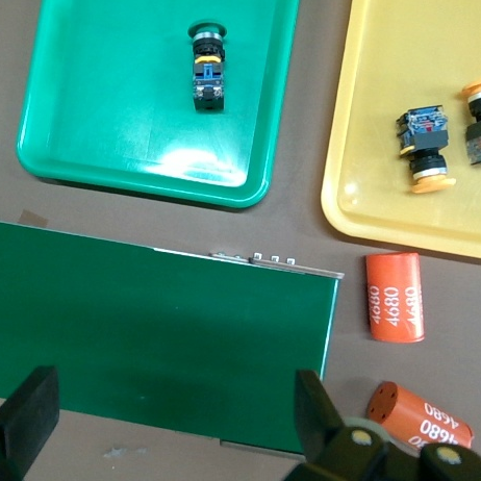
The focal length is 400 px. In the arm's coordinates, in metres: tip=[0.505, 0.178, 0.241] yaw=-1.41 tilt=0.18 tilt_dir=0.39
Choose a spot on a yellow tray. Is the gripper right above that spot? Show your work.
Yellow tray: at (423, 39)
Spot straight below the gripper: (201, 316)
Gap right in the image ≈ 0.229 m
Gap up in the image ≈ 0.268 m
Image right, in the arm's axes = (cos(yaw), sin(yaw)) = (cos(-1.41), sin(-1.41)) = (0.160, -0.987)
Image up, in the arm's axes = (-sin(yaw), cos(yaw)) = (0.987, 0.160)
Move = gap right · image right + gap up · image up = 0.229 · (0.160, -0.987) + 0.268 · (0.987, 0.160) = (0.301, -0.183) m
Target = tip + move = (0.505, 0.178) + (0.301, -0.183) = (0.806, -0.005) m
Length of the move = √(0.301² + (-0.183)²) = 0.352 m
Lined up (within 0.02 m)? 0.352 ≥ 0.02, so no
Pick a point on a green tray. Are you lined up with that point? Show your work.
Green tray: at (110, 119)
Spot straight below the gripper: (201, 316)
Gap right in the image ≈ -0.093 m
Gap up in the image ≈ 0.194 m
Image right, in the arm's axes = (cos(yaw), sin(yaw)) = (cos(-1.41), sin(-1.41)) = (0.160, -0.987)
Image up, in the arm's axes = (-sin(yaw), cos(yaw)) = (0.987, 0.160)
Move = gap right · image right + gap up · image up = -0.093 · (0.160, -0.987) + 0.194 · (0.987, 0.160) = (0.177, 0.123) m
Target = tip + move = (0.505, 0.178) + (0.177, 0.123) = (0.682, 0.301) m
Length of the move = √(0.177² + 0.123²) = 0.216 m
Lined up (within 0.02 m)? 0.216 ≥ 0.02, so no
